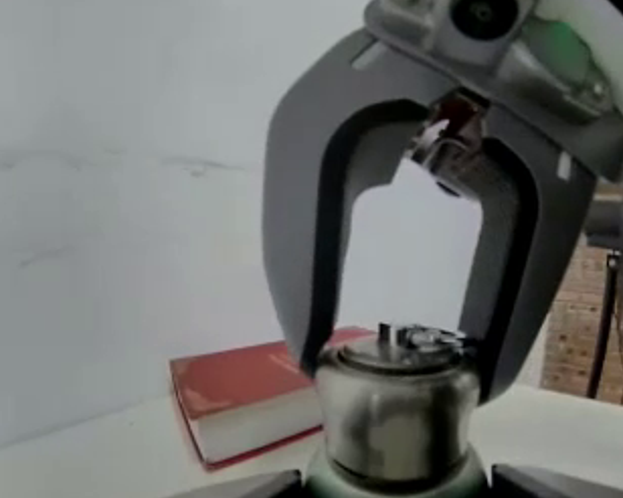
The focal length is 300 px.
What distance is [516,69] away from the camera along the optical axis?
0.247 ft

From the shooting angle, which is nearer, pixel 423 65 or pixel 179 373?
pixel 423 65

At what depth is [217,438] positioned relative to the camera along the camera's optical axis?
0.215m

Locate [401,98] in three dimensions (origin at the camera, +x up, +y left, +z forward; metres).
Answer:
(0.048, -0.026, 0.091)

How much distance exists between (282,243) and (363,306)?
1.713ft

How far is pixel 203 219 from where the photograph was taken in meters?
0.404

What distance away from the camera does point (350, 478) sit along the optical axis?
7.7 centimetres

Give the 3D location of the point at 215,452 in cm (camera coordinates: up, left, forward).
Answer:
(-15.8, 8.6, 21.4)

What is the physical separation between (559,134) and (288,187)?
0.090 metres

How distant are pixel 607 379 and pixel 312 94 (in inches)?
71.75

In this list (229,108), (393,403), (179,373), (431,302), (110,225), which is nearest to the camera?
(393,403)

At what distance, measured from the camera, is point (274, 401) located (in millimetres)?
238

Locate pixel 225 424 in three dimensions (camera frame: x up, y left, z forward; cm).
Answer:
(-13.4, 7.4, 21.8)

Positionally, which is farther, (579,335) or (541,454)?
(579,335)

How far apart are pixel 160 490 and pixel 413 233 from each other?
2.252 feet

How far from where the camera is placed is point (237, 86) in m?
0.434

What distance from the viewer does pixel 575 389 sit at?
113.3cm

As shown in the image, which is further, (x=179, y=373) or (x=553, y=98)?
(x=179, y=373)

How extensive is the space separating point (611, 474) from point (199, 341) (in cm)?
46.8

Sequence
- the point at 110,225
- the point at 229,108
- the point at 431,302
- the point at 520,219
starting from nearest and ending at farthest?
1. the point at 520,219
2. the point at 110,225
3. the point at 229,108
4. the point at 431,302

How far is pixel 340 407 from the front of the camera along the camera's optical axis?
80 millimetres

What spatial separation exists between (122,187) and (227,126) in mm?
158

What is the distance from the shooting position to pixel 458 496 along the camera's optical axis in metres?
0.067
